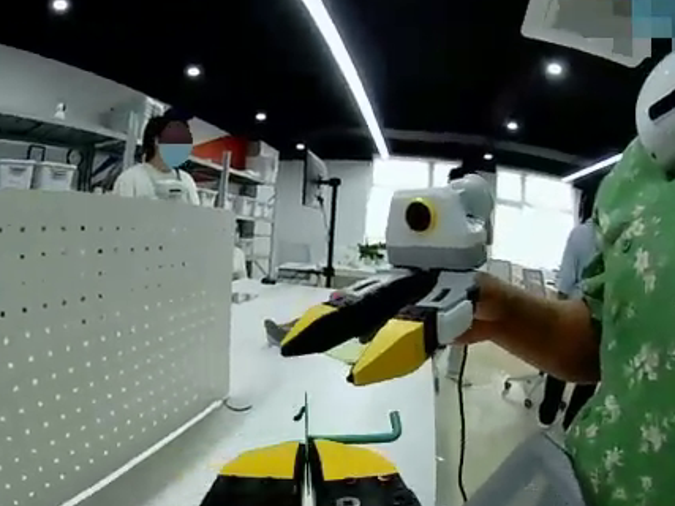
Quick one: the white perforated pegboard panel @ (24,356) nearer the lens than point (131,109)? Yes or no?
yes
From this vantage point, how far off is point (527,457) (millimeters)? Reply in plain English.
In camera coordinates, point (527,457) has a depth of 263mm.
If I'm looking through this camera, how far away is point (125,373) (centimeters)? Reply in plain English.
Point (125,373) lies at roughly 34.4cm from the camera.
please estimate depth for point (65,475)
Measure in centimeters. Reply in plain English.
From the lens, point (65,475) is about 22.3cm away.
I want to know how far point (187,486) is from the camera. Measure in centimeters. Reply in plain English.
Looking through the camera, point (187,486) is about 32.9cm away.
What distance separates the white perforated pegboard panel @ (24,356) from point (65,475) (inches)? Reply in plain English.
The segment joining the white perforated pegboard panel @ (24,356) and point (65,475) has a length of 6.4in.
